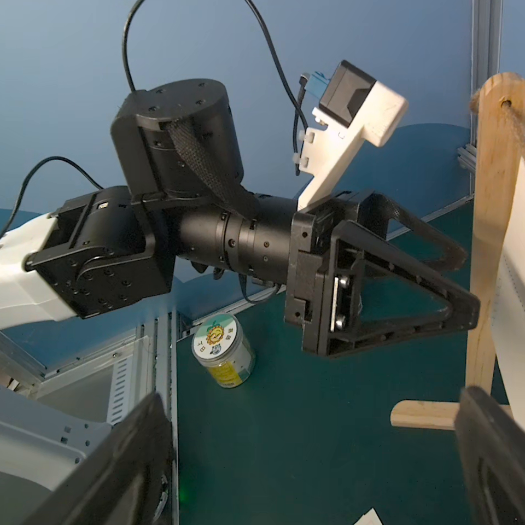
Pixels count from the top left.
The small can seen at (224, 353) length?
Answer:
11.2 centimetres
